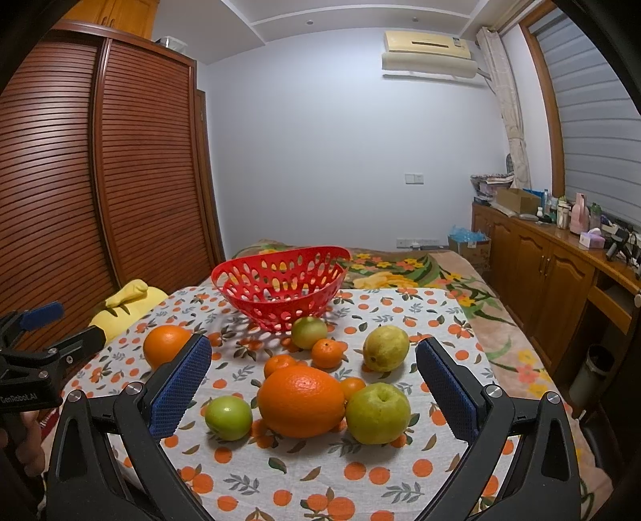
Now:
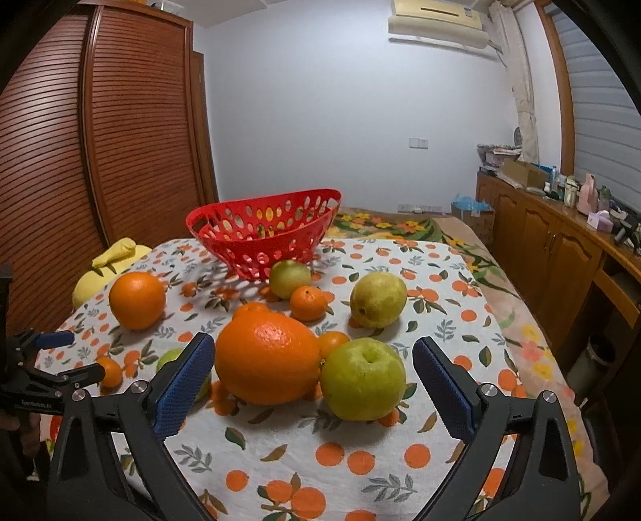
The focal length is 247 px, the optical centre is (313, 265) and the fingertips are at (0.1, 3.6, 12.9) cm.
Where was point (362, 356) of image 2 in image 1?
[377, 396]
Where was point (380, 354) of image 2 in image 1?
[390, 394]
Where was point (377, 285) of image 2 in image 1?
[385, 338]
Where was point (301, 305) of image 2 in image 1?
[321, 355]
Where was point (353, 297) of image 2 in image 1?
[366, 348]
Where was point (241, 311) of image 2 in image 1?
[272, 363]
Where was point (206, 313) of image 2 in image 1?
[235, 362]
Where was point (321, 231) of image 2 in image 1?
[334, 290]
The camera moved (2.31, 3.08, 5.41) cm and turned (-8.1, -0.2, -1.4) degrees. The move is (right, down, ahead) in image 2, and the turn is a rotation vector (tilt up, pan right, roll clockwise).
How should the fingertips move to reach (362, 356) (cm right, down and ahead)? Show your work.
Same point in image 1: (377, 396)
Lens distortion: too large to triangulate
Depth by eye ≈ 15.5 cm
Right of the camera ≈ 3.2 cm
Down from the camera ≈ 6.0 cm
Offset = (right, down, depth) - fingertips = (3.2, 6.0, 15.5) - (0.1, 3.6, 12.9) = (3.1, 2.4, 2.6) cm
Between the fingers? no
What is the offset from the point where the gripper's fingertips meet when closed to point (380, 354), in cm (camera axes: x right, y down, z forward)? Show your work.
Same point in image 1: (390, 394)
Lens distortion: too large to triangulate
Depth by eye ≈ 15.8 cm
Right of the camera ≈ 4.6 cm
Down from the camera ≈ 6.1 cm
Offset = (right, down, depth) - fingertips = (4.6, 6.1, 15.8) - (0.1, 3.6, 12.9) = (4.5, 2.5, 2.9) cm
Between the fingers? no
